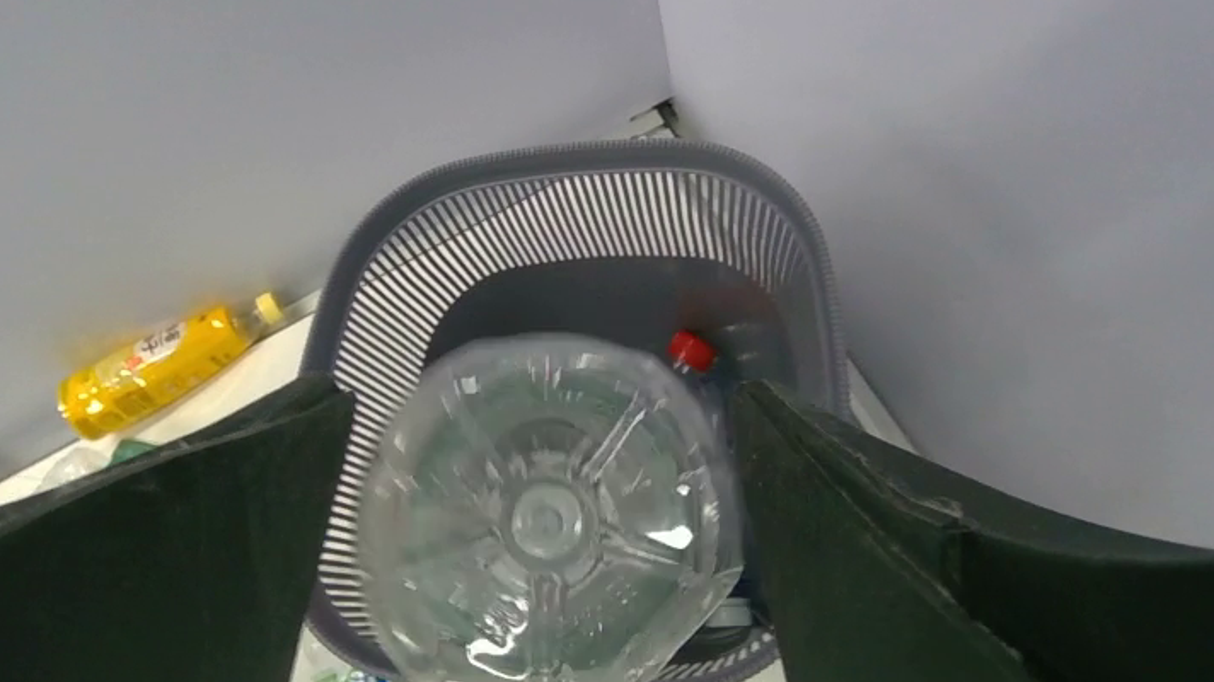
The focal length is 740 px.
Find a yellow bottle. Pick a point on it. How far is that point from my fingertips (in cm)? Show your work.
Where the fingertips would meet: at (538, 385), depth ≈ 14.9 cm
Yellow bottle: at (142, 375), depth ≈ 69.3 cm
Forward = object depth - fingertip depth = 69.3 - 14.9 = 54.4 cm
Right of the fingertips ≈ -38.4 cm
Down from the fingertips ≈ 5.9 cm
Total distance = √(forward² + right² + down²) = √(54.4² + (-38.4)² + 5.9²) = 66.8 cm
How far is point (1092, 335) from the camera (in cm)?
36.4
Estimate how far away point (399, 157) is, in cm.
68.1
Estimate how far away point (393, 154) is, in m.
0.676
